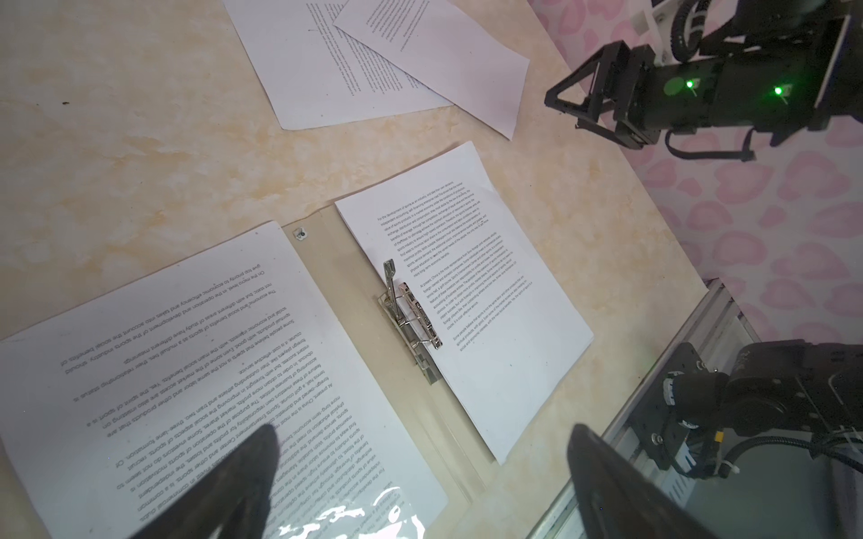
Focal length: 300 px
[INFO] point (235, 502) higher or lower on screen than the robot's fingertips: lower
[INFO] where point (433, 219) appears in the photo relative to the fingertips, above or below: above
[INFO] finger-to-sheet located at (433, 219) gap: 296 mm
